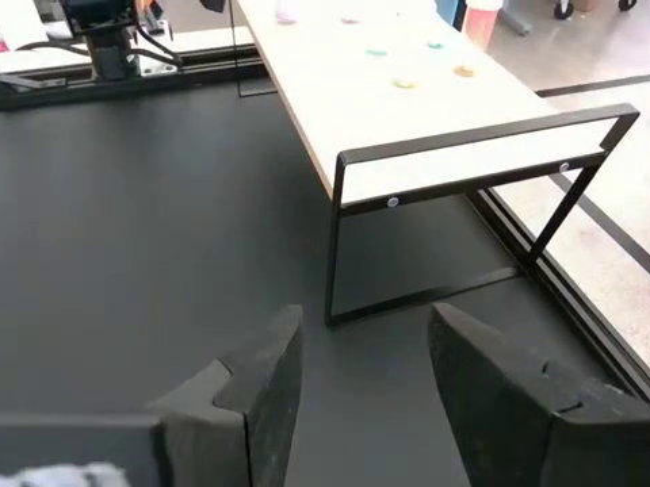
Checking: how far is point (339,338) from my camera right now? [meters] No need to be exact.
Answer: 0.37 m
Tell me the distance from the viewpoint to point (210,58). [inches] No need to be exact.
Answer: 26 in
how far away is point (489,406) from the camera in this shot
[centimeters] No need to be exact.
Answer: 7 cm
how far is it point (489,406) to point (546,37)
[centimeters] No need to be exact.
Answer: 342 cm
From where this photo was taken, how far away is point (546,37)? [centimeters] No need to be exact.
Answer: 286 cm
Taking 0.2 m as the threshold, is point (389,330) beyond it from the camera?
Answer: yes
